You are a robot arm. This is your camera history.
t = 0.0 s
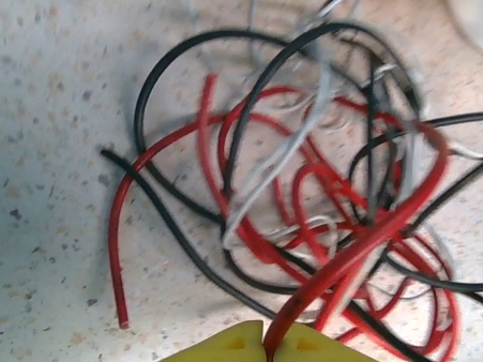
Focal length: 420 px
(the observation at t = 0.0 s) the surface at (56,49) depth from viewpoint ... 140mm
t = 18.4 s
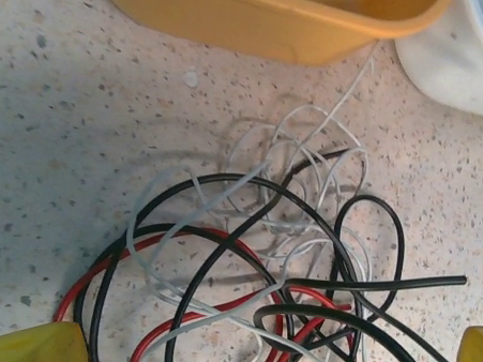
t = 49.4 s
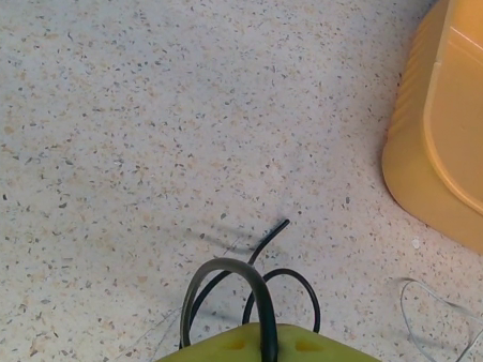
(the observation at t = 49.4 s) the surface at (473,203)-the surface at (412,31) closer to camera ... the surface at (473,203)
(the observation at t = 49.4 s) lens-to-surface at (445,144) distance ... 347mm
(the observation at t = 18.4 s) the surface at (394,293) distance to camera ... 214mm
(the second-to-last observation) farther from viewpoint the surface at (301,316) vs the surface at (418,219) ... the surface at (418,219)
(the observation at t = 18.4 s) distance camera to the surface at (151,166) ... 186mm
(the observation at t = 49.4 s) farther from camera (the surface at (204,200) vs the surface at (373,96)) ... the surface at (373,96)
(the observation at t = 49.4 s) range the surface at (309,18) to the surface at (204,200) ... 189mm
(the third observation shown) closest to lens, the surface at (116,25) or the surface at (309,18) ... the surface at (116,25)
